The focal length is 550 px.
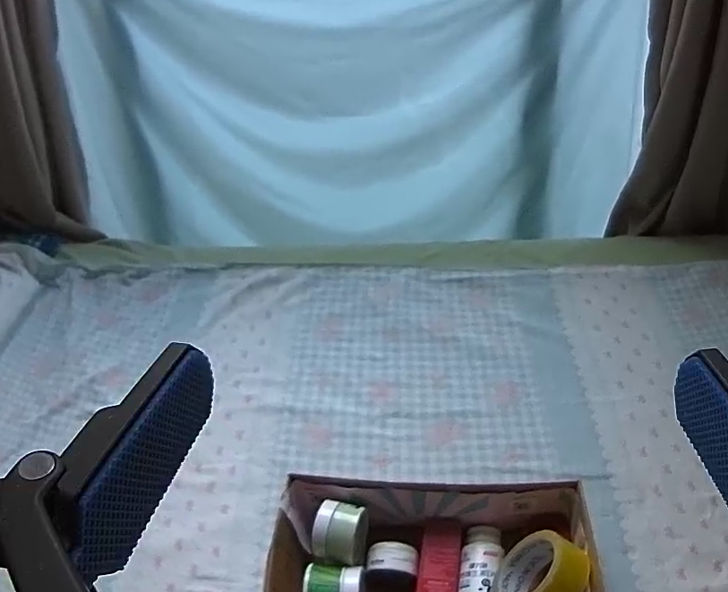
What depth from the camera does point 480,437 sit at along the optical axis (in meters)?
0.698

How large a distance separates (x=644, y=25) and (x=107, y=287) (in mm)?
1181

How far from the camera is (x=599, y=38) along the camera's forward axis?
933mm

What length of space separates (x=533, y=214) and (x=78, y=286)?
0.999 m

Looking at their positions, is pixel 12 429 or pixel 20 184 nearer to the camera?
pixel 12 429

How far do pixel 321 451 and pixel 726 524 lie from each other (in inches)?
20.48

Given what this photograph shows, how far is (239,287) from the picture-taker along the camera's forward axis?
3.164 feet

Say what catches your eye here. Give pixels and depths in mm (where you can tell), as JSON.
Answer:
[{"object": "bed", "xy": [447, 345], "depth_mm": 827}, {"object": "small dark jar", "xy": [390, 561], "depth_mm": 531}, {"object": "white pill bottle", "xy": [478, 569], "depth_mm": 518}, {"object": "blue cloth", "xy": [348, 76], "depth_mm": 1043}, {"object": "yellow tape roll", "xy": [541, 575]}]

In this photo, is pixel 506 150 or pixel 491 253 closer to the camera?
pixel 491 253

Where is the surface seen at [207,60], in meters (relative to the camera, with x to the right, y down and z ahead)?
(-0.343, -0.475, 1.048)

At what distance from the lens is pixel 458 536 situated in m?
0.560

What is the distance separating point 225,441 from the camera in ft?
2.379

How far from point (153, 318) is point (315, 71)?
0.575 meters

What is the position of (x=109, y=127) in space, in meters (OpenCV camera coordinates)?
(-0.622, -0.369, 1.176)

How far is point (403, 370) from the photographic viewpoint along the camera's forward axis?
0.799 meters

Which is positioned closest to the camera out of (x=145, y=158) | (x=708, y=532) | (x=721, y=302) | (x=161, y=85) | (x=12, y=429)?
(x=708, y=532)

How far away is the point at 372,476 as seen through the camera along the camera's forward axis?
672 millimetres

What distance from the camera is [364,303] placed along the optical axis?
0.914 metres
